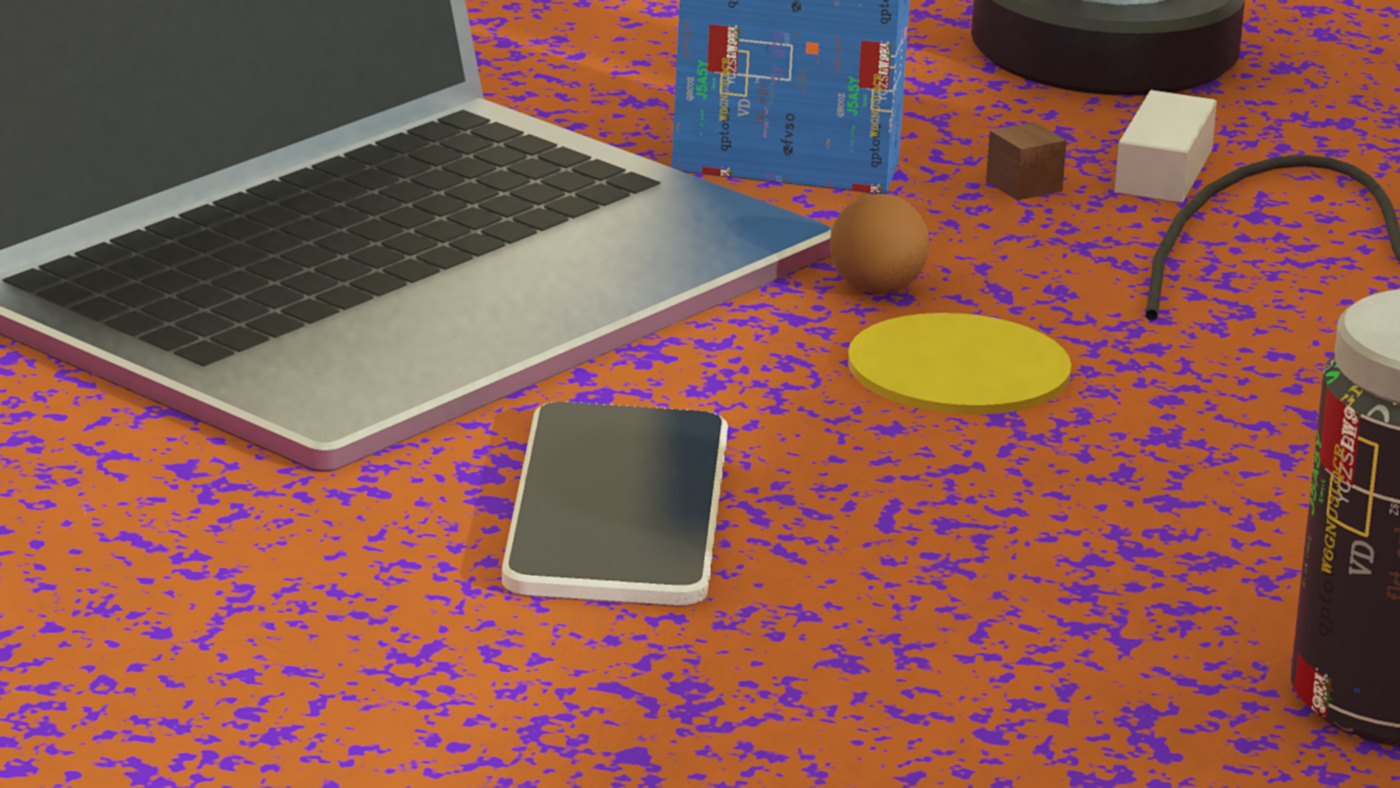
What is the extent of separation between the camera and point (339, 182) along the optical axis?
205.5cm

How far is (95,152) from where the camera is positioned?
199.0 cm

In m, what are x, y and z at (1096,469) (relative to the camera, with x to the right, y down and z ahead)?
(0.148, 0.028, 1.869)

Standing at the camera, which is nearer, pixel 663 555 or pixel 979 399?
pixel 663 555

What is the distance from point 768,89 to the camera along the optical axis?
6.869 feet

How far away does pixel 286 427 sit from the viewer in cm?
184.1

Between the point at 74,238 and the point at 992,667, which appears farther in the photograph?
the point at 74,238

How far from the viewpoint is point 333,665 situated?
1700mm

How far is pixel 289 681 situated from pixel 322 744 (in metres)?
0.04

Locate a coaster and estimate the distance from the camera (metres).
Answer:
(959, 363), 1.941 metres

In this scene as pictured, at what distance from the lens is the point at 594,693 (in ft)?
5.54

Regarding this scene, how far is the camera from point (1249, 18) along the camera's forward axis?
91.35 inches

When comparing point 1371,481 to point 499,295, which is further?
point 499,295

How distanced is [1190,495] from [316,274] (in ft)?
1.18

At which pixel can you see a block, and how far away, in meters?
(1026, 161), 2.100 meters

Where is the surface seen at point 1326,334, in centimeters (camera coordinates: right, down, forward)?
(24.9, -2.4, 199.3)

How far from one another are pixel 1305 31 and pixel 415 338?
1.862ft

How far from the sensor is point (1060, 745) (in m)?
1.67

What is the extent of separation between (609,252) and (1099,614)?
32.9 cm
